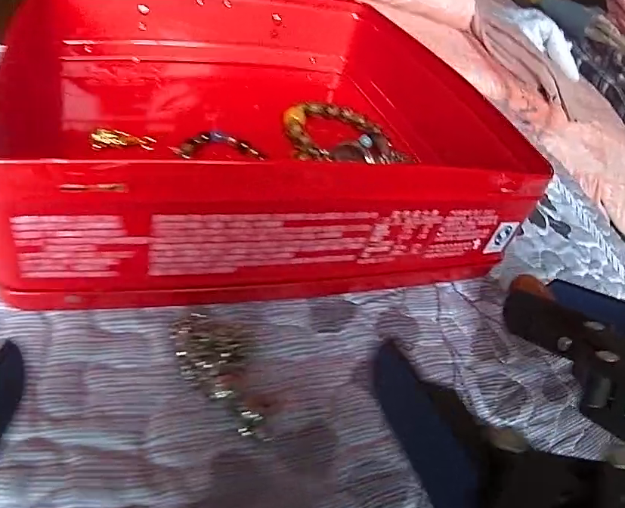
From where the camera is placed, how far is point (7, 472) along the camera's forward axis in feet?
0.352

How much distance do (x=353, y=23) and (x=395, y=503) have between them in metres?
0.337

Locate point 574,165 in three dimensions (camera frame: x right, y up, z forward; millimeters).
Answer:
(572, 170, 867)

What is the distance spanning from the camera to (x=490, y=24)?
0.904 meters

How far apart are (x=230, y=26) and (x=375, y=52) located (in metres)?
0.113

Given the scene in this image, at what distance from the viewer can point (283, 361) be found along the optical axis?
0.173 metres

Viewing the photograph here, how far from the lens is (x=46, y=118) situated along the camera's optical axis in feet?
0.731

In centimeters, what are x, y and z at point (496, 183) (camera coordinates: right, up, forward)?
(7.9, 2.8, 18.4)

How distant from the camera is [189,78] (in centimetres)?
30.6

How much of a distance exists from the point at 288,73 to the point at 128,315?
0.258 m

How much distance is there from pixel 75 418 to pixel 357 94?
317 millimetres

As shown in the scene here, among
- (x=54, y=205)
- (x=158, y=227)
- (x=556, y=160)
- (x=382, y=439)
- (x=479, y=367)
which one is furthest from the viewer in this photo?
(x=556, y=160)

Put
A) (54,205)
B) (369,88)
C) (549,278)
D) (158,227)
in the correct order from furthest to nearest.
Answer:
(369,88) → (549,278) → (158,227) → (54,205)

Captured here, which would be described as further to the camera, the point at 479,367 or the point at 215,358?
the point at 479,367

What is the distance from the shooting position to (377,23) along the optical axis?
0.325 metres

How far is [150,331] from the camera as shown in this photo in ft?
0.532

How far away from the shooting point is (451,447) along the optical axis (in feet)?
0.261

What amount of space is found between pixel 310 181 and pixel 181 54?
0.232 metres

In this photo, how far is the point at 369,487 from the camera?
0.482 feet

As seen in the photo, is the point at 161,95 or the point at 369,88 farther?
the point at 369,88

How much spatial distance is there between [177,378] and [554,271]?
0.238m

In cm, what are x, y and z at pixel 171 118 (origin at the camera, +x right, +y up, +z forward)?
(-8.3, 8.1, 26.0)

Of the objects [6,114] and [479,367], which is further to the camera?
[479,367]
